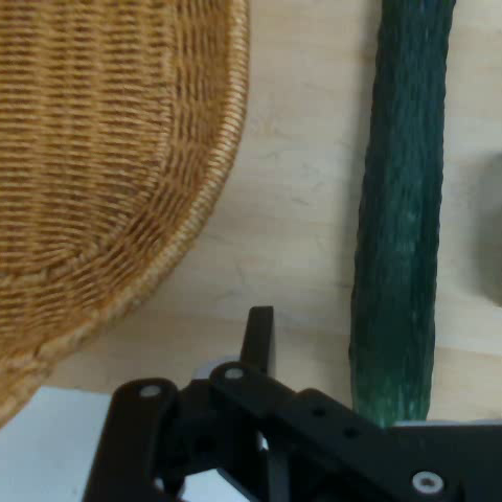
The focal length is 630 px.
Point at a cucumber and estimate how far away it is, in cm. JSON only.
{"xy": [400, 204], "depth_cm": 29.0}
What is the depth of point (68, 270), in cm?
31.6
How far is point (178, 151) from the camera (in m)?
0.320
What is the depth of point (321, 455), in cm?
10.6
